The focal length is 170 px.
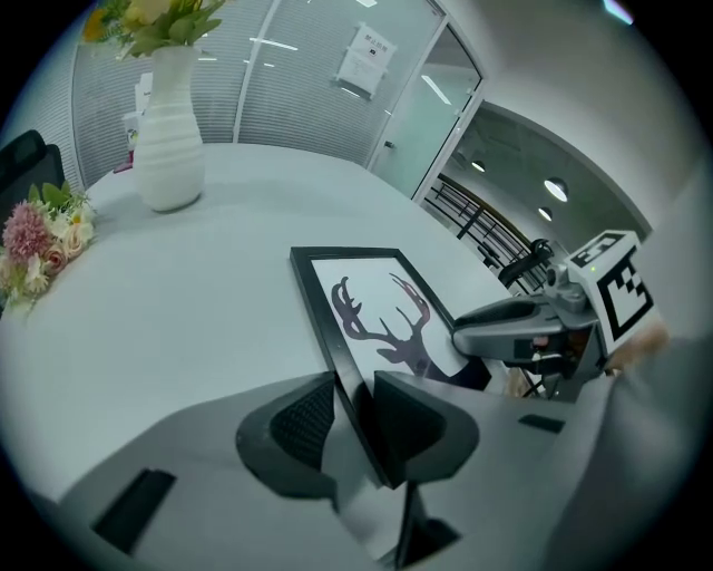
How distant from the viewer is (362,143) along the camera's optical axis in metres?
1.188

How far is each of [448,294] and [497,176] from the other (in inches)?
253.46

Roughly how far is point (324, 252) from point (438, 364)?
6.23 inches

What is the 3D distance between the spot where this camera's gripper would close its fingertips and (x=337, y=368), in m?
0.022

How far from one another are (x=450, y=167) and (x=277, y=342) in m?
6.792

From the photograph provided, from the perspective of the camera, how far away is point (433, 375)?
13.4 centimetres

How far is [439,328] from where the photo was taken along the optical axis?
6.35 inches

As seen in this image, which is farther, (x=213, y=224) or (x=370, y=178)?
(x=370, y=178)

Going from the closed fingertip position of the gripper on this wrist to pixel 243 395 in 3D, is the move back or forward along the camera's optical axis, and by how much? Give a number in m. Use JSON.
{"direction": "back", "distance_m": 0.046}

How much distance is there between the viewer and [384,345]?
0.134 metres

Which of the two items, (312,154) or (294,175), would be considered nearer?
(294,175)

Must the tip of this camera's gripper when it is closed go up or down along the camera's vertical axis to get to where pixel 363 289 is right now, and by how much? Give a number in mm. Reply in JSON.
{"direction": "up", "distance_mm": 51}

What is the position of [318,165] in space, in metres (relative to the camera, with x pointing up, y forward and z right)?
(0.414, 0.495, -0.128)

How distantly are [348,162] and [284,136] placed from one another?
0.597 m

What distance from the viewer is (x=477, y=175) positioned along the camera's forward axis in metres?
4.114

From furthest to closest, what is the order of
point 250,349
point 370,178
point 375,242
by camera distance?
point 370,178
point 375,242
point 250,349

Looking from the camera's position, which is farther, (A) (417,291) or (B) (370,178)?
(B) (370,178)

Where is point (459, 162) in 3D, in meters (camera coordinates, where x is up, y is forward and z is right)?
(3.946, 4.090, 3.303)

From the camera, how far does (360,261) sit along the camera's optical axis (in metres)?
0.184

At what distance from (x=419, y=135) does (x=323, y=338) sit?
2655 mm

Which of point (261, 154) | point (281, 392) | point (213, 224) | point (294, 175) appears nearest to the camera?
point (281, 392)

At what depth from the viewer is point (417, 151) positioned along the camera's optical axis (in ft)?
5.794

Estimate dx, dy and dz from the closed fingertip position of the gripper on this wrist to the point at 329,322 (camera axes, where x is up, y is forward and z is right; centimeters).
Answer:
(2.4, 2.1, -2.9)

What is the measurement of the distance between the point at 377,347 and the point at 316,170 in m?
0.533

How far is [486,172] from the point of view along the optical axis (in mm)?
3871

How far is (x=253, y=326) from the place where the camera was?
11.1 centimetres

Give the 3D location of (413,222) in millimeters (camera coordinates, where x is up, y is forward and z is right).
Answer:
(169, 414, 154)
